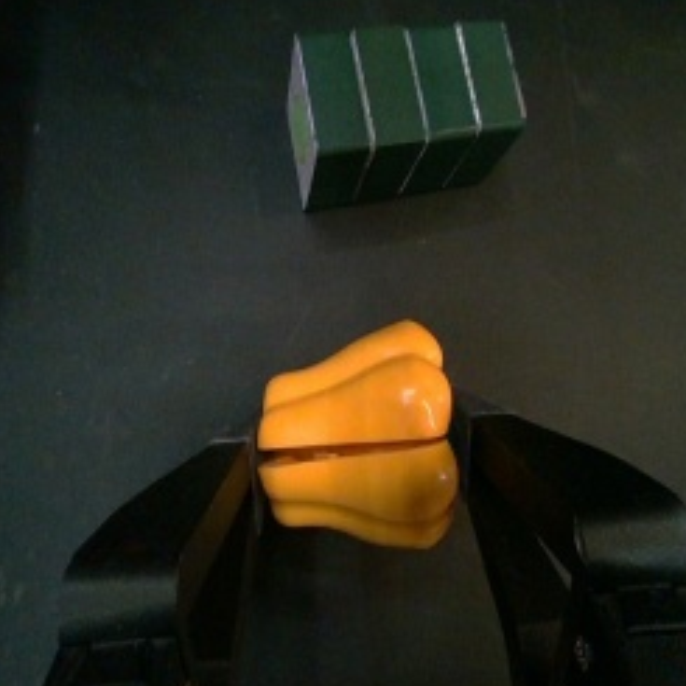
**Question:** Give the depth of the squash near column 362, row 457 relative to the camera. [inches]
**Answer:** 4.9 inches

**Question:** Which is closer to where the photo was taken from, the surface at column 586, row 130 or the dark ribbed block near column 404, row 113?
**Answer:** The dark ribbed block near column 404, row 113

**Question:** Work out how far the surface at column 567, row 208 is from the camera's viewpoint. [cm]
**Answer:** 21.4 centimeters

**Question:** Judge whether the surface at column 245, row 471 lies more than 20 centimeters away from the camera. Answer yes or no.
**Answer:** No

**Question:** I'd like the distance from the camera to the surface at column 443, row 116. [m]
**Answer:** 0.165 meters

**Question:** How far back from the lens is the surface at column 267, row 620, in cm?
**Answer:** 15.8 centimeters

